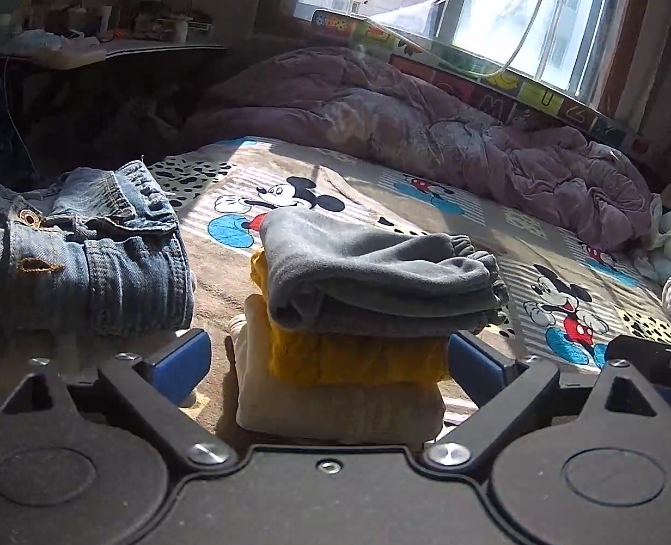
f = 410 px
Question: Which is nearest the camera out of the point at [653, 196] and the point at [37, 317]?
Options: the point at [653, 196] | the point at [37, 317]
Answer: the point at [37, 317]

Question: Which is nearest the camera out of the point at [383, 121] and the point at [403, 226]?
Options: the point at [403, 226] | the point at [383, 121]
Answer: the point at [403, 226]

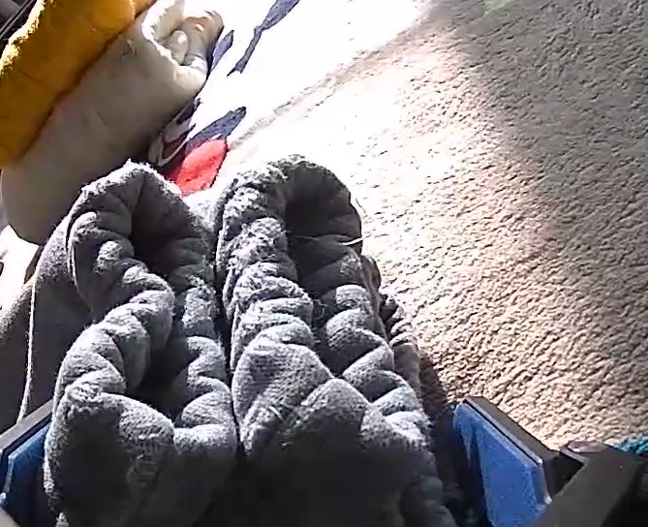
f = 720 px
Question: Which is nearest the camera out of the point at [377, 108] and the point at [483, 299]?
Options: the point at [377, 108] | the point at [483, 299]
Answer: the point at [483, 299]

Question: Which is nearest the camera out of the point at [536, 414] and the point at [399, 94]?
Options: the point at [536, 414] | the point at [399, 94]
Answer: the point at [536, 414]

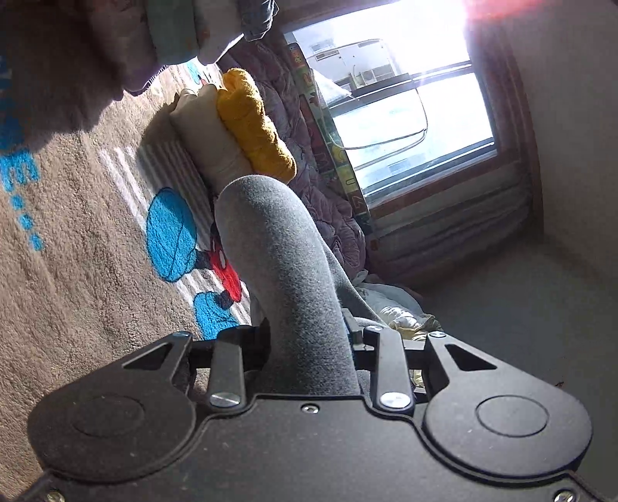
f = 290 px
Question: Which is nearest the camera out of the point at [212, 306] and the point at [233, 387]?
Options: the point at [233, 387] | the point at [212, 306]
Answer: the point at [233, 387]

Question: Which is nearest the camera out of the point at [447, 60] and the point at [191, 455]?
Options: the point at [191, 455] | the point at [447, 60]
Answer: the point at [191, 455]

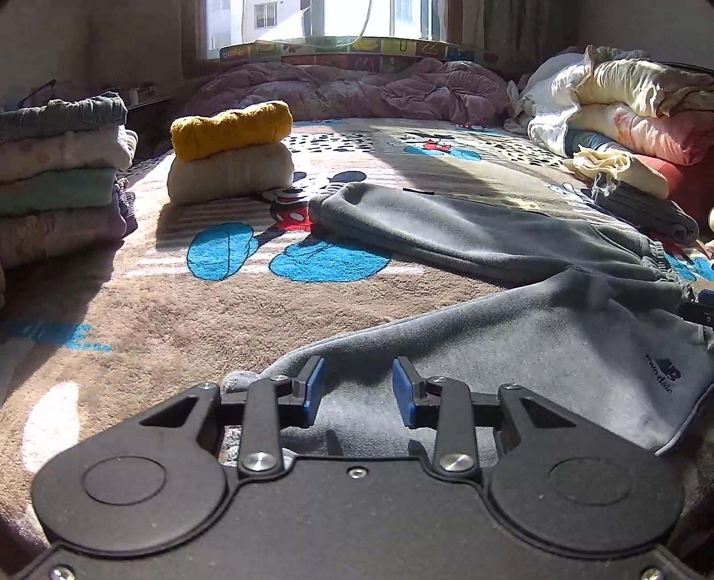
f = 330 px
Question: Which is nearest the camera out of the point at [208, 148] and the point at [383, 440]?
Options: the point at [208, 148] | the point at [383, 440]
Answer: the point at [383, 440]

Question: Which is nearest the camera out of the point at [540, 40] and the point at [375, 420]?
Options: the point at [540, 40] | the point at [375, 420]
Answer: the point at [375, 420]

